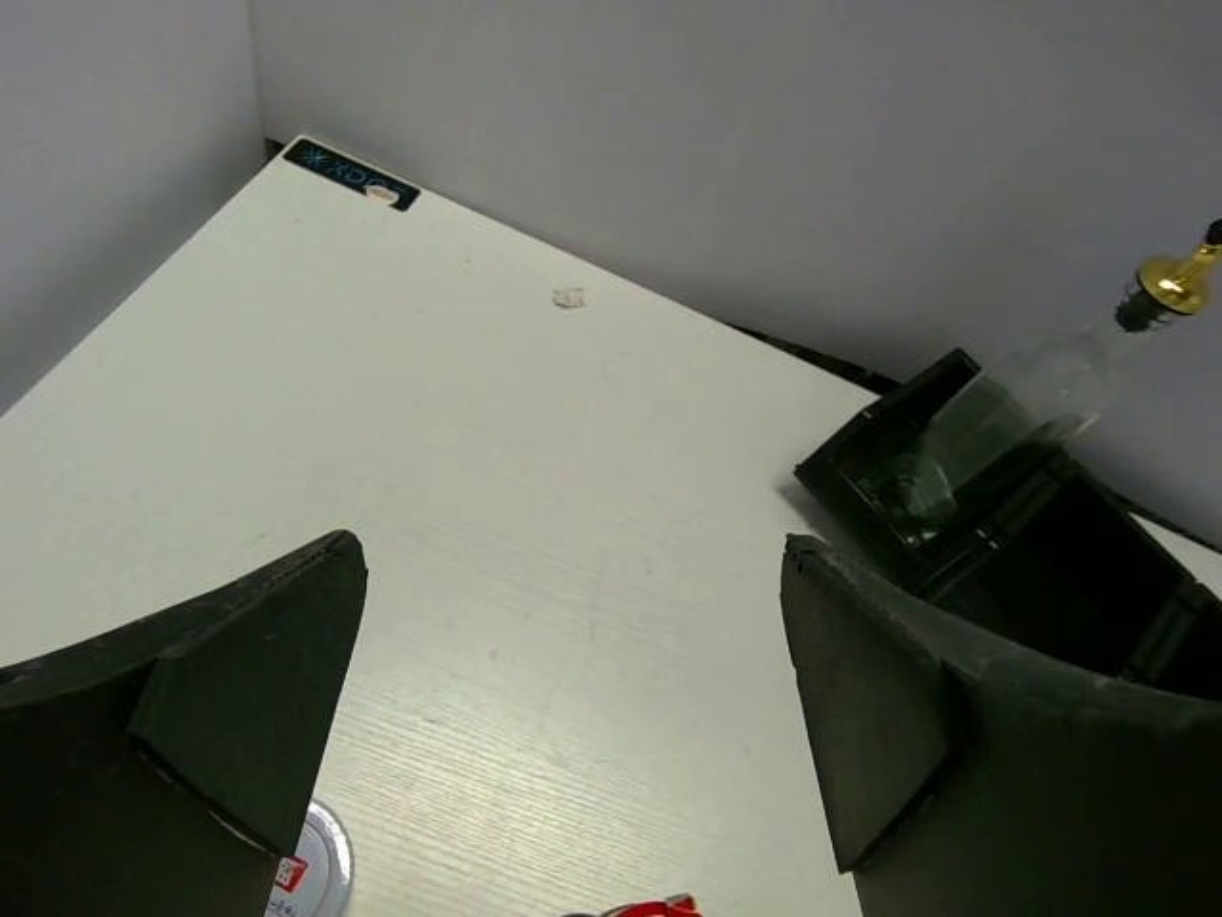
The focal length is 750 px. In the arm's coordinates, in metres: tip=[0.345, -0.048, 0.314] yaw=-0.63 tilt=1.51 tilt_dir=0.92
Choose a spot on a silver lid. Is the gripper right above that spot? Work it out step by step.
Silver lid: pixel (312, 887)
Where the gripper would land: (401, 824)
Error right in the image ≈ -0.037 m
Error up in the image ≈ -0.039 m
Image right, in the arm's axes = (cos(yaw), sin(yaw)) = (cos(-0.63), sin(-0.63)) = (0.808, -0.589)
Image up, in the arm's axes = (-sin(yaw), cos(yaw)) = (0.589, 0.808)
Move = error right * image right + error up * image up = -0.037 * (0.808, -0.589) + (-0.039) * (0.589, 0.808) = (-0.053, -0.010) m
New position = tip + move = (0.345, -0.048) + (-0.053, -0.010) = (0.292, -0.058) m
Length of the move = sqrt((-0.053)^2 + (-0.010)^2) = 0.054 m
Lined up (within 0.02 m)? 0.054 >= 0.02, so no
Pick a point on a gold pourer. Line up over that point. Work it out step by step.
Gold pourer: pixel (1177, 281)
Where the gripper would land: (401, 824)
Error right in the image ≈ 0.315 m
Error up in the image ≈ 0.218 m
Image right, in the arm's axes = (cos(yaw), sin(yaw)) = (cos(-0.63), sin(-0.63)) = (0.808, -0.589)
Image up, in the arm's axes = (-sin(yaw), cos(yaw)) = (0.589, 0.808)
Move = error right * image right + error up * image up = 0.315 * (0.808, -0.589) + 0.218 * (0.589, 0.808) = (0.383, -0.009) m
New position = tip + move = (0.345, -0.048) + (0.383, -0.009) = (0.728, -0.057) m
Length of the move = sqrt(0.383^2 + (-0.009)^2) = 0.383 m
Lined up before moving (within 0.02 m)? 0.383 >= 0.02, so no
